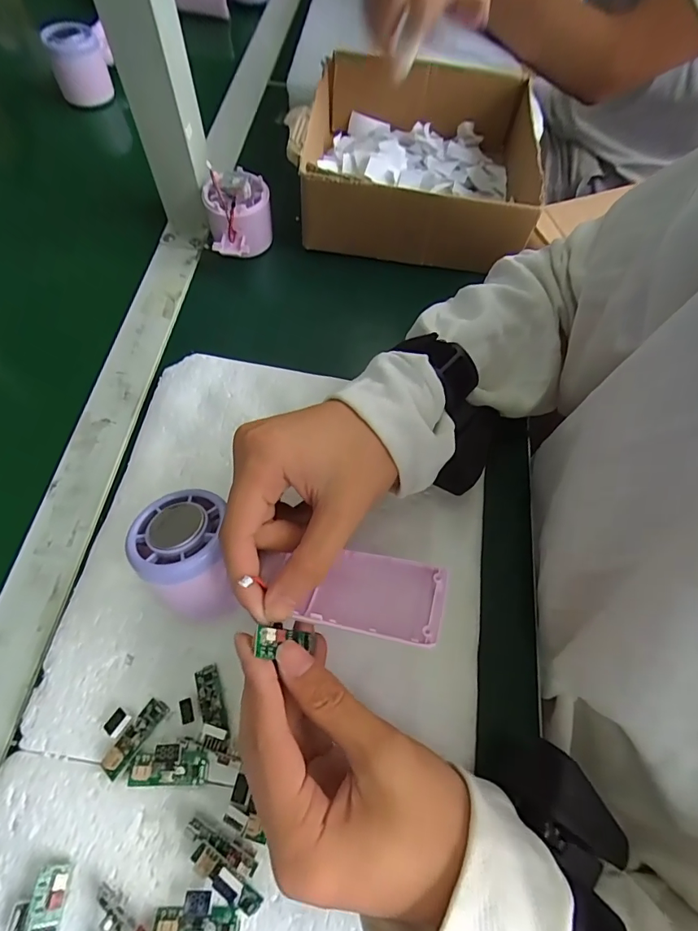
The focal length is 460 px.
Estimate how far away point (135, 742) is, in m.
0.245
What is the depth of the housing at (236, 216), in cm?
41.0
